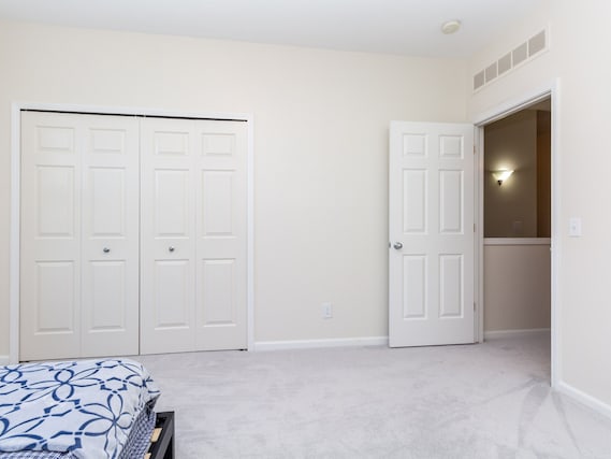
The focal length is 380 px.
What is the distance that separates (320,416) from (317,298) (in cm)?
137

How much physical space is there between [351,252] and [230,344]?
1345mm

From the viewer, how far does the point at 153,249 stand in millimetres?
3145

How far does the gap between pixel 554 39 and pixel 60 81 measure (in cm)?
366

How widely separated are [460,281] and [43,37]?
4039mm

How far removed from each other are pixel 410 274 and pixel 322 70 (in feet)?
6.54

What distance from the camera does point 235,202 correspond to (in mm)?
3268

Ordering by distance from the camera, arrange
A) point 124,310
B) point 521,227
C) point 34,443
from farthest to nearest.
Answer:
point 521,227, point 124,310, point 34,443

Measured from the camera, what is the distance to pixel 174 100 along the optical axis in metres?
3.16

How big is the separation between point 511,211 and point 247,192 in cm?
367

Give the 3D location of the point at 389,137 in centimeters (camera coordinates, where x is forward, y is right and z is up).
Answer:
(345, 77, 84)

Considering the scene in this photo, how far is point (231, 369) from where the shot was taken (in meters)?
2.81

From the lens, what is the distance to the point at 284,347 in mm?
3302

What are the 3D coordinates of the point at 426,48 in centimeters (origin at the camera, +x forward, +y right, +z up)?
(339, 109, 162)

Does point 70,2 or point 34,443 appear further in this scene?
point 70,2

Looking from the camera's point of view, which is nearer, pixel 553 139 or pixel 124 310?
pixel 553 139

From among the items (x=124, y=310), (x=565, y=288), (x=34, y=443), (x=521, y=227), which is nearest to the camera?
(x=34, y=443)

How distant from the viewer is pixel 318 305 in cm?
337

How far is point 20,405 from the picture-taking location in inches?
42.1

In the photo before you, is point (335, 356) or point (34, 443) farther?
point (335, 356)

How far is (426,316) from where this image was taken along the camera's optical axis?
337 centimetres

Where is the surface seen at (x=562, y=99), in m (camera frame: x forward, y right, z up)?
(2.46, 1.66, 0.84)

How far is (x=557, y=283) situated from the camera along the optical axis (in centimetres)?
247
